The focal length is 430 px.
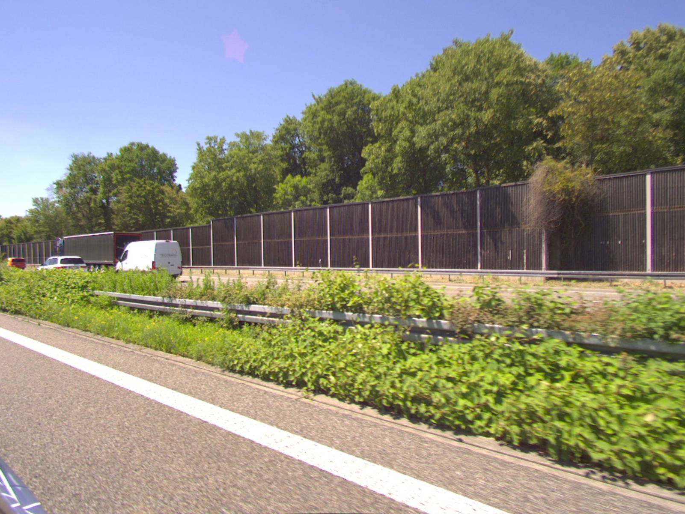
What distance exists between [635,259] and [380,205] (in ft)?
49.4

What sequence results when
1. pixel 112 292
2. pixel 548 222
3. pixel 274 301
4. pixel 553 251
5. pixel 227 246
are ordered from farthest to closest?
pixel 227 246, pixel 553 251, pixel 548 222, pixel 112 292, pixel 274 301

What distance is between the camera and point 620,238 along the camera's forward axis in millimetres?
21643

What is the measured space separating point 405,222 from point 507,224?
6.84m

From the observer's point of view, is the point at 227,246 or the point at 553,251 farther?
the point at 227,246

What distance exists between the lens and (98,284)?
11.7 meters

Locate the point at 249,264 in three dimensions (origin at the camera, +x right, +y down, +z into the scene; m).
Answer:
(-8.64, 0.71, 39.44)

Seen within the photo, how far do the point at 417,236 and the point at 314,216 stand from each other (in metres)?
9.59

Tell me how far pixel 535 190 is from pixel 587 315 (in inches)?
797

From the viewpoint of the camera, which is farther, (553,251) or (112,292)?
(553,251)

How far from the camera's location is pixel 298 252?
3530cm

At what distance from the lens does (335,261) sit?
108ft

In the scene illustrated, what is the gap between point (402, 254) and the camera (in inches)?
1139

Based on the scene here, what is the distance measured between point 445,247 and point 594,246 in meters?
8.01

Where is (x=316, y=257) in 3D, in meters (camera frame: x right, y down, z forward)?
(-2.09, 0.06, 33.97)

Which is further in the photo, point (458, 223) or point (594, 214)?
point (458, 223)

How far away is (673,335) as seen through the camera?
3.75 m

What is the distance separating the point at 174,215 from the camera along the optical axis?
5275 cm

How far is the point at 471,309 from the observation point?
504 cm

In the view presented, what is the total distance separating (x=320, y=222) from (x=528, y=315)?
97.2 ft

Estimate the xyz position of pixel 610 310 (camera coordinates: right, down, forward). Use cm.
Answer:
(280, 54, 453)

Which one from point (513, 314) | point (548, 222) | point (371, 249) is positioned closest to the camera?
point (513, 314)

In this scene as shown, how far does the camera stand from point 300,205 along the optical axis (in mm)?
38210
